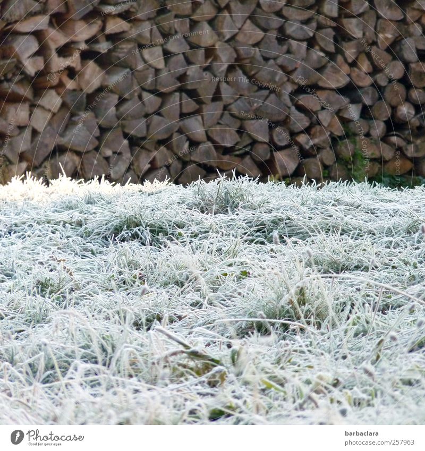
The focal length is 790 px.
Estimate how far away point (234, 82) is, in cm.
325.4
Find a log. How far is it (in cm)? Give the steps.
Position in the image: (284, 162)
Opposite edges: (274, 175), (294, 150)
Span in the image = √((294 - 274)² + (175 - 150)²) = 32 px
True span ≈ 13.0 cm
Distance = focal length · true span / span in the image = 790 · 13.0 / 32 = 320.9 cm
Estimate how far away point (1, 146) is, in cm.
296.4
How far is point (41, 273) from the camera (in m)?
2.004
